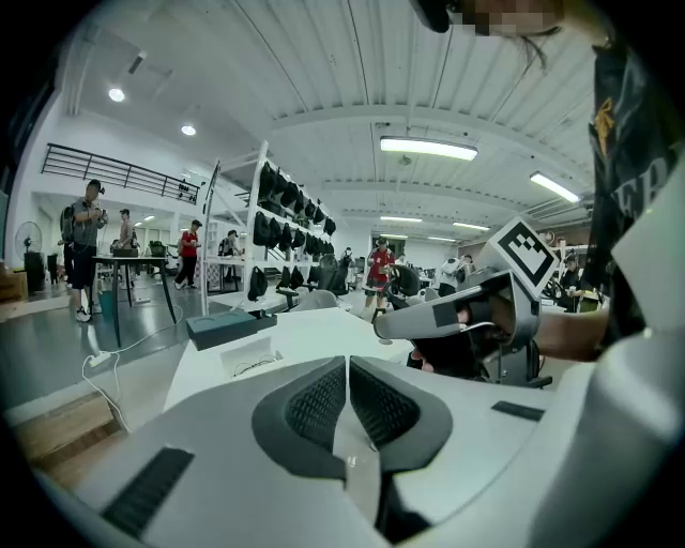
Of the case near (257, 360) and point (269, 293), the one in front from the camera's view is the case near (257, 360).
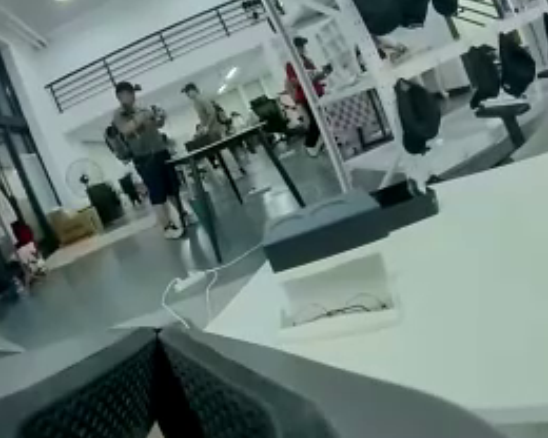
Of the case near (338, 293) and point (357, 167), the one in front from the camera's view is the case near (338, 293).
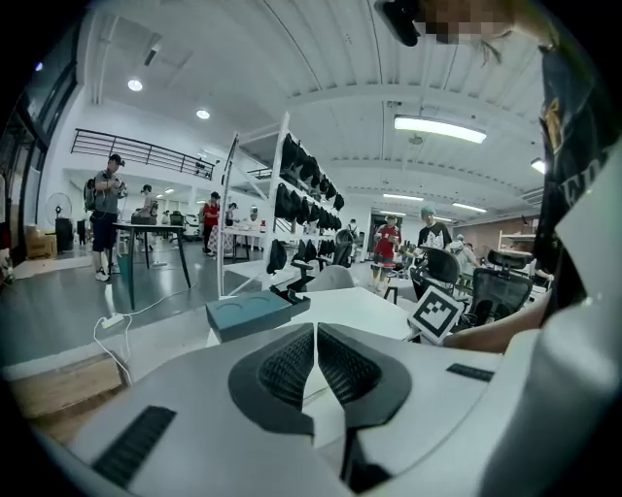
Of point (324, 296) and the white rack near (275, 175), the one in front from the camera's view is point (324, 296).
